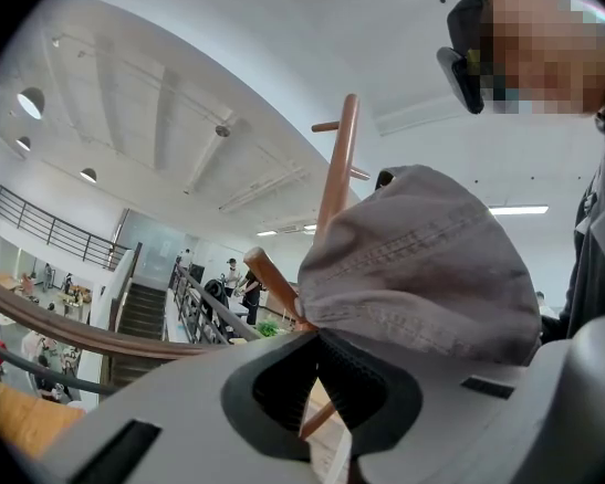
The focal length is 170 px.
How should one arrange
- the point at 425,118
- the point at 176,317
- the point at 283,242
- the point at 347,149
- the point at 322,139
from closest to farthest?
1. the point at 347,149
2. the point at 322,139
3. the point at 425,118
4. the point at 176,317
5. the point at 283,242

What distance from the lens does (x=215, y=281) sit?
1915mm

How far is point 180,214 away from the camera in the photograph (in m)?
5.204

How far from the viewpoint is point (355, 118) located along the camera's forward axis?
256 millimetres

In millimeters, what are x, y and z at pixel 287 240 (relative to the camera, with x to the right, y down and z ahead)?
(-559, -62, 5997)

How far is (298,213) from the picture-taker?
5.071 m

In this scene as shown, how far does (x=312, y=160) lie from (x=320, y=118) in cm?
36.9

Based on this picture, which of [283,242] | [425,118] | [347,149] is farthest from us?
[283,242]

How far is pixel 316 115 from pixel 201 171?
413.4 centimetres

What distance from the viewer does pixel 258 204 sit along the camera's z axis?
5.121 metres

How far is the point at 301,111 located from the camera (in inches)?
36.16

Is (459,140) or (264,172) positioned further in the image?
(264,172)

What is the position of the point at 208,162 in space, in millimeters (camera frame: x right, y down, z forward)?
(-2293, -1912, 3622)

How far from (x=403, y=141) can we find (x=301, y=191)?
2.470m

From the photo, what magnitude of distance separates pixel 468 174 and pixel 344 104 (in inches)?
123.36

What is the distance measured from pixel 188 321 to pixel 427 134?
4376 mm

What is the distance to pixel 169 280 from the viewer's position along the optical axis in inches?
191.58

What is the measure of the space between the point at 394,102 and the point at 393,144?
0.623 meters

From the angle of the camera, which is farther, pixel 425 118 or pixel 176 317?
pixel 176 317

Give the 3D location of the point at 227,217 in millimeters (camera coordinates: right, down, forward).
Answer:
(-2921, -971, 6248)

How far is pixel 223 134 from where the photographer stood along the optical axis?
6.054ft

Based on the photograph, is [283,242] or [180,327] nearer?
[180,327]

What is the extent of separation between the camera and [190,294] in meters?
2.457
